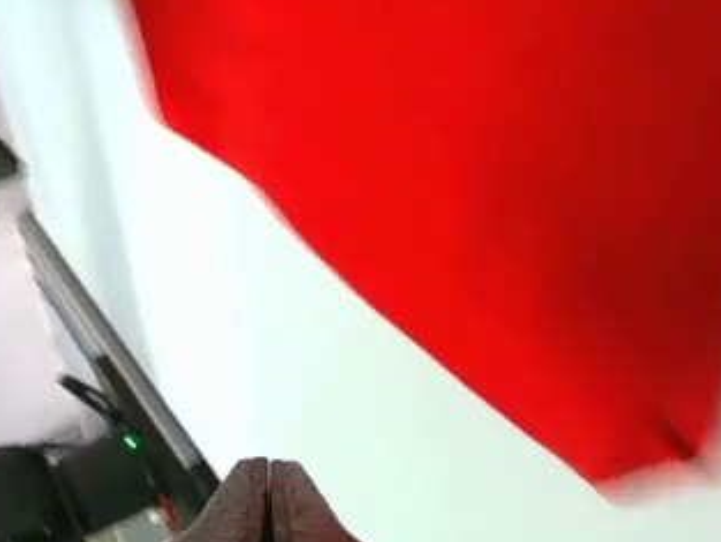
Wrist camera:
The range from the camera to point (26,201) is 81.6 cm.
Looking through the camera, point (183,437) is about 59.6 cm away.
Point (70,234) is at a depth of 69.5 cm.
